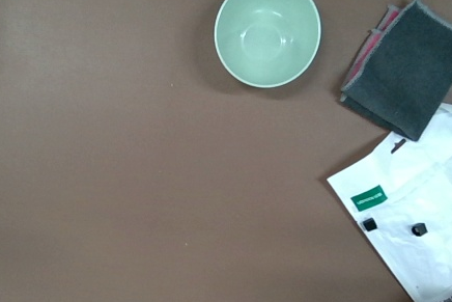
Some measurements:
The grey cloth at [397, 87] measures 11.2 centimetres across.
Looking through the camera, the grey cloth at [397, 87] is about 49.5 centimetres away.
